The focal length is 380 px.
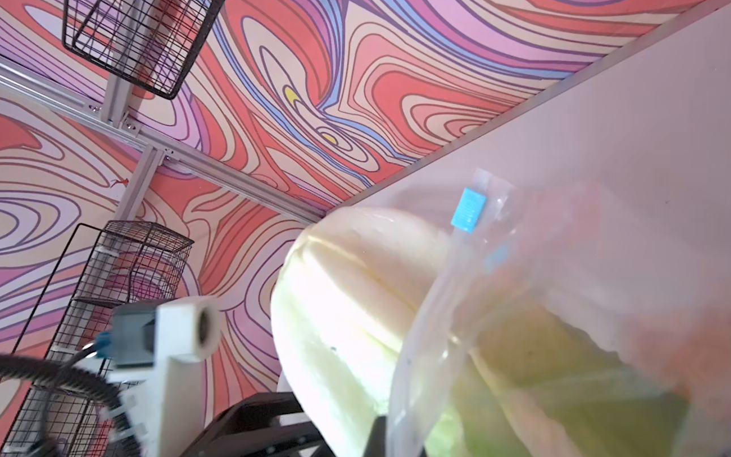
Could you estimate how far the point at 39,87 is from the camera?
707 mm

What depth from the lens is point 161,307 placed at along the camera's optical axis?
21.1 centimetres

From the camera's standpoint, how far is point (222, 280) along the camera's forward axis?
32.75 inches

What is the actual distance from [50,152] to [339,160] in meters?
0.505

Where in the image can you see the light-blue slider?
(468, 210)

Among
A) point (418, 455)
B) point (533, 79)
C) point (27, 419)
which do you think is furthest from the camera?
point (27, 419)

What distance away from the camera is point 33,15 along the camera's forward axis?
0.597m

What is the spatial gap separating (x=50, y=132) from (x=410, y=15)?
67.1 centimetres

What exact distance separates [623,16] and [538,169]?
184mm

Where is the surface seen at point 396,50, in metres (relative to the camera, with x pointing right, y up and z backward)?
(0.044, 0.232, -0.520)

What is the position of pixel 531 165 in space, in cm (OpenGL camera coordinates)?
(21.2, 7.5, -46.8)

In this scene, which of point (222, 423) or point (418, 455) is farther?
point (222, 423)

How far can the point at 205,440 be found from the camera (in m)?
0.217

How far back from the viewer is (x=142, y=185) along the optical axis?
0.771 m

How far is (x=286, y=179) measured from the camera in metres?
0.877

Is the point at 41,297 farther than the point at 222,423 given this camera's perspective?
Yes

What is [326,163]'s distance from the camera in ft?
2.595

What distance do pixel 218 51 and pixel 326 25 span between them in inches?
7.57
